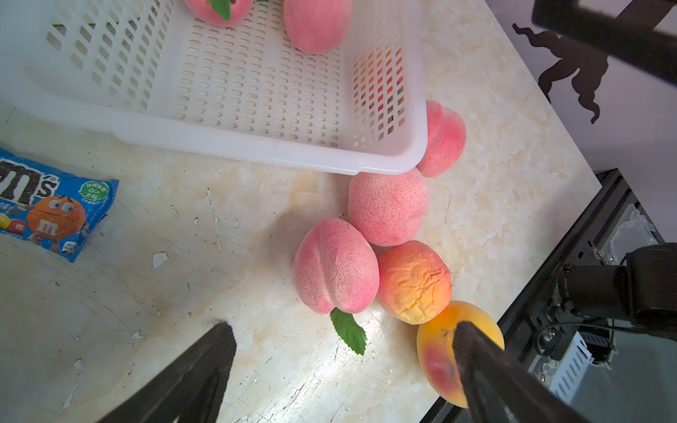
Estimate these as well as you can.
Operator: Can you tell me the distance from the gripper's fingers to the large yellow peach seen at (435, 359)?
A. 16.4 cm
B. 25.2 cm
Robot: A
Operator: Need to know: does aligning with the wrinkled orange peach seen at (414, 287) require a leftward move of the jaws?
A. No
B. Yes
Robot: A
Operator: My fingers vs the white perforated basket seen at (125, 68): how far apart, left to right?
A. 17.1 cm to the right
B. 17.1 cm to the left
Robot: B
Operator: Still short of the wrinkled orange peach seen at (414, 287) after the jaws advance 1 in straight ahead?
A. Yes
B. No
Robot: A
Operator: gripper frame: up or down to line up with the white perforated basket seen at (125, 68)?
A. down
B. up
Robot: B
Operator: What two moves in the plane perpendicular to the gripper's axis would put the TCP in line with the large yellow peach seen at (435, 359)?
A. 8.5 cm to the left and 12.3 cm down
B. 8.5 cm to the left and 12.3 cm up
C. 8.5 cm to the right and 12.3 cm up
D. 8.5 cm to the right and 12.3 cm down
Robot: D
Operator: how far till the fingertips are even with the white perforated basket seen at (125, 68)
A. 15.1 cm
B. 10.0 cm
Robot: A
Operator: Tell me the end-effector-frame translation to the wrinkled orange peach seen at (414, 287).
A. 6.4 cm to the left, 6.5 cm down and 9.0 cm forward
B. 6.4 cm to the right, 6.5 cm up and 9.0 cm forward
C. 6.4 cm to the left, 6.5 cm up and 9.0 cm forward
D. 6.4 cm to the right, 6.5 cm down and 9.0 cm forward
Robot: D
